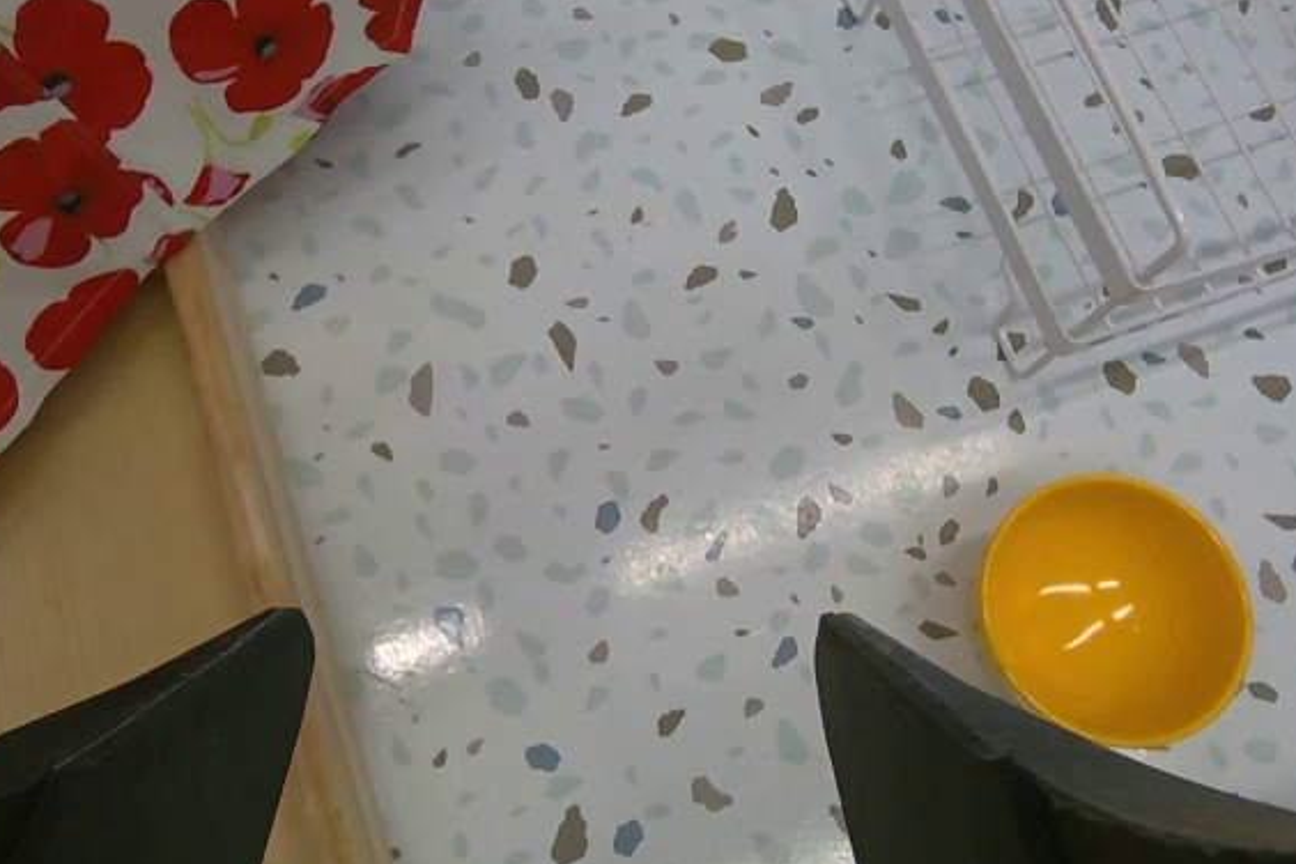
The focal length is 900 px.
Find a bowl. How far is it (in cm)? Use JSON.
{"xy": [1113, 596], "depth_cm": 40.1}
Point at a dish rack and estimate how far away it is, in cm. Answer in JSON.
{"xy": [1189, 148], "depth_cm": 47.9}
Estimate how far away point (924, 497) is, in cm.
43.4
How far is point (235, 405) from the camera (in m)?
0.39
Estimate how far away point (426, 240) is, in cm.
46.5
